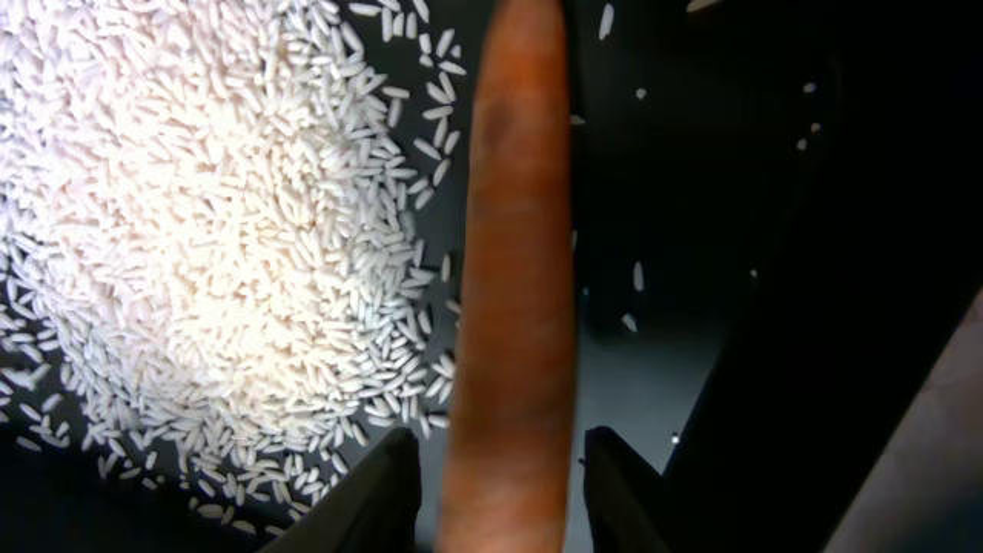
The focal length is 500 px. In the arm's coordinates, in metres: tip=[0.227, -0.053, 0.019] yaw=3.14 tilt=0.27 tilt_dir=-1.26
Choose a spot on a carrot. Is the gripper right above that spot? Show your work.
Carrot: pixel (503, 512)
Spot straight below the gripper: (490, 451)
Offset right in the image ≈ 0.002 m
Offset up in the image ≈ -0.012 m
Image right, in the arm's axes = (cos(yaw), sin(yaw)) = (cos(3.14), sin(3.14)) = (-1.000, 0.002)
Image up, in the arm's axes = (-sin(yaw), cos(yaw)) = (-0.002, -1.000)
Move = offset right × image right + offset up × image up = 0.002 × (-1.000, 0.002) + (-0.012) × (-0.002, -1.000) = (-0.002, 0.012) m
New position = tip + move = (0.227, -0.053) + (-0.002, 0.012) = (0.225, -0.041) m
Distance to move = √((-0.002)² + 0.012²) = 0.012 m
Lined up (within 0.02 m)? 0.012 < 0.02, so yes
